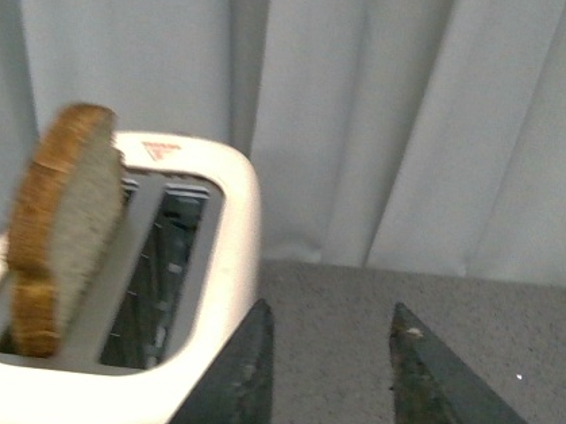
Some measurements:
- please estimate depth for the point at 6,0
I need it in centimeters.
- 41.5 cm
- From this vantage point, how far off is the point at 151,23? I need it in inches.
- 15.9 in
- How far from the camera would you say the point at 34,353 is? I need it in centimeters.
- 20.7 cm
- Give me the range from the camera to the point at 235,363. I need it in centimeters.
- 7.9 cm
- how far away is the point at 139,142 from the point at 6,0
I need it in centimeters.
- 18.8 cm
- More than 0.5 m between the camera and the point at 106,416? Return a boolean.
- False
